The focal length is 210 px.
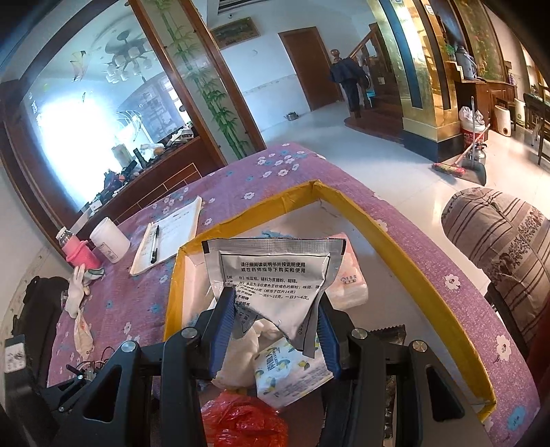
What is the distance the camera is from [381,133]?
6.598 ft

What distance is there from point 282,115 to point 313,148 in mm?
2149

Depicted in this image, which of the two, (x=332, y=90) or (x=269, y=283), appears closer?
(x=269, y=283)

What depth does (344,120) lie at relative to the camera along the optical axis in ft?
9.054

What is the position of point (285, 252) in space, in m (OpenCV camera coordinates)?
(0.008, 0.008, 0.113)

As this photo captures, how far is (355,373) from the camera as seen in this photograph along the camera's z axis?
0.200 ft

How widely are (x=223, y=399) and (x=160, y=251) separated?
35.7cm

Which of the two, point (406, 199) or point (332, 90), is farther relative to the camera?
point (332, 90)

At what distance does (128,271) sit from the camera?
400 millimetres

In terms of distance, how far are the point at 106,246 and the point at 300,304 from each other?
56.0cm

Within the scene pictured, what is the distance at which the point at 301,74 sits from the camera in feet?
11.494

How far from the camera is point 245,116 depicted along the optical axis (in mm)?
1055

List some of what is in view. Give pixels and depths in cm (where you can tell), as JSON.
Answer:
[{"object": "tissue pack", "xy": [289, 371], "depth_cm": 11.1}, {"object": "silver printed sachet", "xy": [275, 272], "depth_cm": 11.2}, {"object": "striped chair", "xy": [498, 248]}, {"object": "red bag", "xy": [248, 423]}]

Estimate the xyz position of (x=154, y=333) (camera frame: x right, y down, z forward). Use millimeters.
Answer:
(-164, 134, 241)

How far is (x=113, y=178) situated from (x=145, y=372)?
1391 millimetres

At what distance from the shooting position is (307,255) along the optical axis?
0.364 ft

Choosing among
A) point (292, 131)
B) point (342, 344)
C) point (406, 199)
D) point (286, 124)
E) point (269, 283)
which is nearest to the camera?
point (342, 344)

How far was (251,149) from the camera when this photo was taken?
124.9cm
